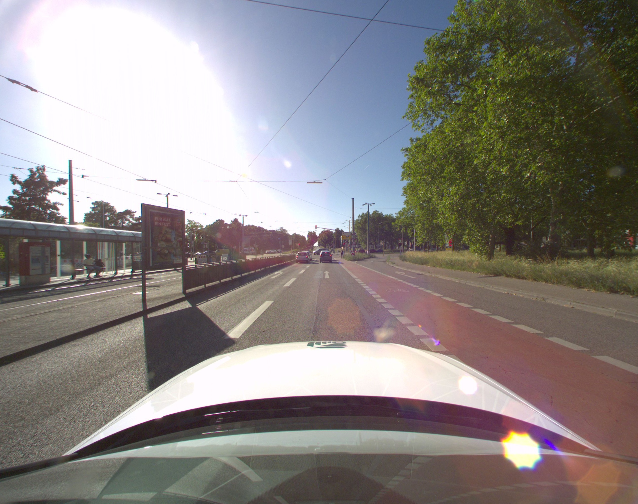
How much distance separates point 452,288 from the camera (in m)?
9.66

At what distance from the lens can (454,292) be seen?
28.8ft

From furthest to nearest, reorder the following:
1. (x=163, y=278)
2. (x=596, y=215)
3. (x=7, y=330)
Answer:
1. (x=596, y=215)
2. (x=163, y=278)
3. (x=7, y=330)

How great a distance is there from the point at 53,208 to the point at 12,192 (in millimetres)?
2865

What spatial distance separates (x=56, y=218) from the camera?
25.1m

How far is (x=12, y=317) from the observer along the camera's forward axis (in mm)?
5875

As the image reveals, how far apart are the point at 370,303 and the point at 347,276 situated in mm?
7210

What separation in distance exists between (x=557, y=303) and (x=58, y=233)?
20.4 m

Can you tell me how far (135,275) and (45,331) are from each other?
13.5 metres

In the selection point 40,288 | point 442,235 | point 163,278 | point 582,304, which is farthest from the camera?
point 442,235

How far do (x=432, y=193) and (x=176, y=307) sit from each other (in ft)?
63.5

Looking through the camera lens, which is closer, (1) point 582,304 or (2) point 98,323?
(2) point 98,323

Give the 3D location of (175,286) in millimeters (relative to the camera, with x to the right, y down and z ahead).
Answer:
(-6227, 1489, 10058)

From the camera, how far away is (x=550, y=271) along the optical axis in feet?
31.3

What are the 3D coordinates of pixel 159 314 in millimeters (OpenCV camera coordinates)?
(-4156, 1596, 6068)

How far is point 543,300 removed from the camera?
732 cm

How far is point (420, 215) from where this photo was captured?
119ft

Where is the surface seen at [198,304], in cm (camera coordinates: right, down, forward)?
(-370, 159, 709)

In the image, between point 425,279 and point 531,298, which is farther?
point 425,279

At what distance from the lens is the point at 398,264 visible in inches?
977

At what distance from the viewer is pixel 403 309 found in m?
6.29

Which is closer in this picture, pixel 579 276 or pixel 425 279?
pixel 579 276

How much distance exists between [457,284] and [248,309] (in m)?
9.27
